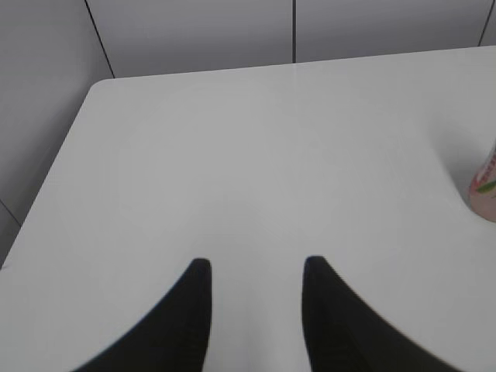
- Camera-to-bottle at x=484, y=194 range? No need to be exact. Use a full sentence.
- Measured from the camera, the bottle at x=484, y=194 is 433 millimeters away.
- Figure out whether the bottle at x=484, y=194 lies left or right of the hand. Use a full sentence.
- With respect to the fingers, the bottle at x=484, y=194 is located on the right.
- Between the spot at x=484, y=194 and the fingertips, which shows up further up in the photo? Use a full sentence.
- The spot at x=484, y=194 is further up in the photo.
